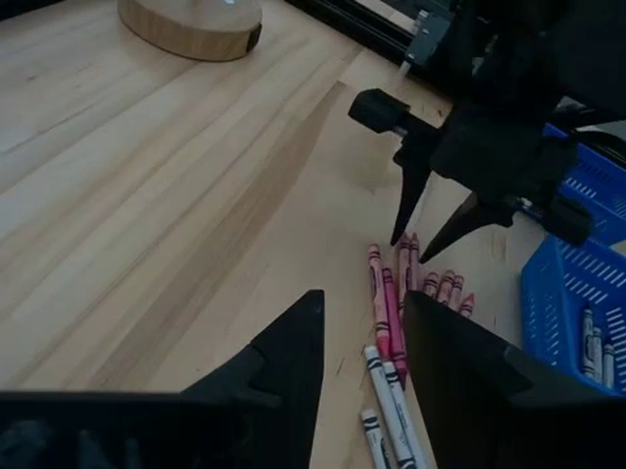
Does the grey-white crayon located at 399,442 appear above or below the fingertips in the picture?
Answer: below
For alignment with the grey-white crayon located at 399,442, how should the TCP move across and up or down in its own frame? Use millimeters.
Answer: right by 31 / down by 140
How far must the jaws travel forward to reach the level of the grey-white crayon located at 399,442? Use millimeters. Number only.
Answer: 93
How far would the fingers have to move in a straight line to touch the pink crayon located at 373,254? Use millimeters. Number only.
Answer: 225
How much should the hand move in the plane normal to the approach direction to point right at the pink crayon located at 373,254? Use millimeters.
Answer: right by 24 / down by 71
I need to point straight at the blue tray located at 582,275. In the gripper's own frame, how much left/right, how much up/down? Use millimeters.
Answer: right by 220 / down by 107
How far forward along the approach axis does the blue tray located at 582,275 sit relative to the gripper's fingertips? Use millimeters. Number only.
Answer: 252
